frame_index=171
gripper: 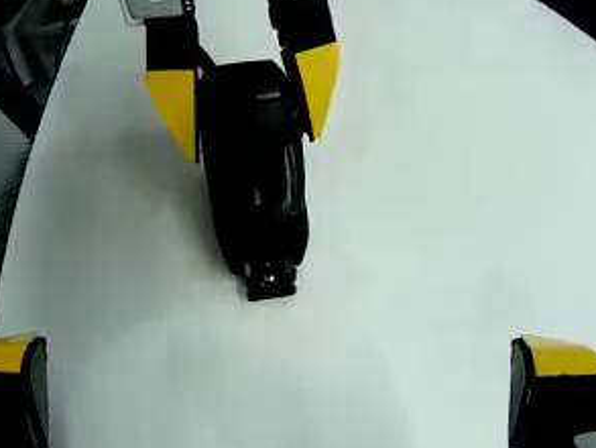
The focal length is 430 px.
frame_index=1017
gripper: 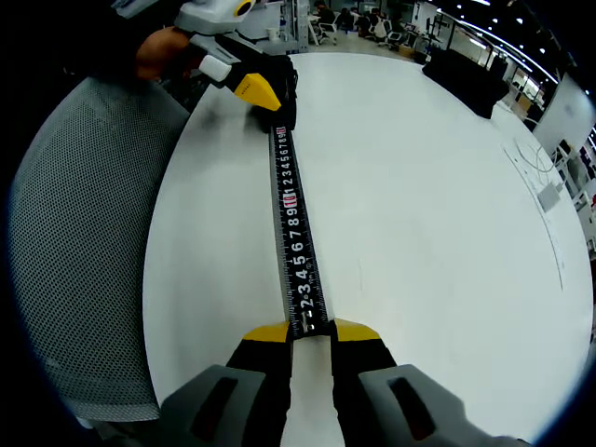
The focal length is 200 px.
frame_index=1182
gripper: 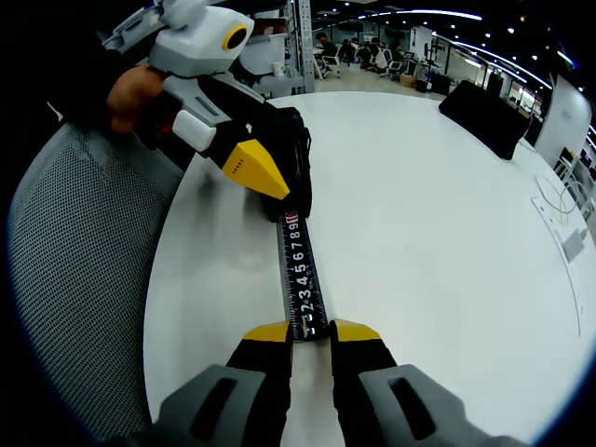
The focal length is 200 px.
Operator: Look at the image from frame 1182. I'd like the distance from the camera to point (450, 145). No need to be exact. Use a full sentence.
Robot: Seen from the camera, point (450, 145) lies at a depth of 25 centimetres.
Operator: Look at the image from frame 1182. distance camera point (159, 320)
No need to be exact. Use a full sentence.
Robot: The picture puts point (159, 320) at a depth of 13 centimetres.
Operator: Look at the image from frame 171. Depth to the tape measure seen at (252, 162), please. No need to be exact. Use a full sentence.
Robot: The camera is separated from the tape measure seen at (252, 162) by 17 centimetres.
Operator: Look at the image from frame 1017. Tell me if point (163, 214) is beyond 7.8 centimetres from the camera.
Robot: yes
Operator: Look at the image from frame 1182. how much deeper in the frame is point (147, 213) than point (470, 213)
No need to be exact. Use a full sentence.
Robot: Measured from the camera, point (147, 213) sits behind point (470, 213) by 3 centimetres.
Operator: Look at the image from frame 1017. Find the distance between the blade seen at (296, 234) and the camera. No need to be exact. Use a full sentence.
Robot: The camera sees the blade seen at (296, 234) at a depth of 14 centimetres.
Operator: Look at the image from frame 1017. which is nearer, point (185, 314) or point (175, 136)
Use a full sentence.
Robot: Of point (185, 314) and point (175, 136), the one in front from the camera's view is point (185, 314).
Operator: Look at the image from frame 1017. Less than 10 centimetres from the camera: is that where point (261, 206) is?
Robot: no
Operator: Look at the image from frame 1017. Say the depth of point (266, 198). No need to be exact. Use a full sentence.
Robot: The picture puts point (266, 198) at a depth of 17 centimetres.
